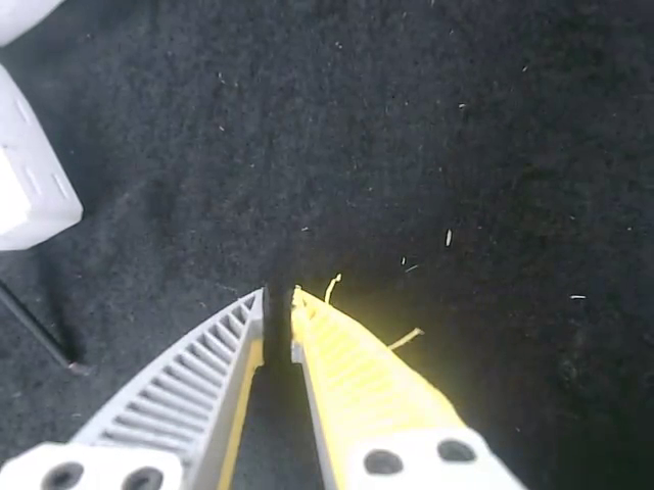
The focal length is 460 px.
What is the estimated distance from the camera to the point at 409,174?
12.8cm

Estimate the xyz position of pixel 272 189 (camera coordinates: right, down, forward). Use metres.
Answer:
(-0.012, -0.014, 0.129)

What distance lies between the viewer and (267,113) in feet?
0.425

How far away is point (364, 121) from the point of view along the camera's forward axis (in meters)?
0.129

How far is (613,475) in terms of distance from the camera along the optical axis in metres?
0.124

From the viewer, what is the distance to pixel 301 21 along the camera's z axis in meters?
0.129

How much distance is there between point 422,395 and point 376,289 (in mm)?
44

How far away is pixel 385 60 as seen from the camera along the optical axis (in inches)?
5.07

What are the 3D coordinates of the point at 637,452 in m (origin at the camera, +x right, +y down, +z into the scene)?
(0.086, 0.058, 0.124)

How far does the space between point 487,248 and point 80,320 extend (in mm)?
115

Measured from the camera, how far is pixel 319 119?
129 mm

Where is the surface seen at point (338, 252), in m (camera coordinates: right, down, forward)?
(0.007, 0.004, 0.128)

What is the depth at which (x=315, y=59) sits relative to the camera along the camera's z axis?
0.424 feet

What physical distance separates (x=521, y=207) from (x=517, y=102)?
0.095 feet

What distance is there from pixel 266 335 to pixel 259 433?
0.087 feet

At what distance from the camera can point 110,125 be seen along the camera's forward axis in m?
0.131

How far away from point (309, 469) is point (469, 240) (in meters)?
0.076

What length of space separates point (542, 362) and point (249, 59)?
0.115 meters
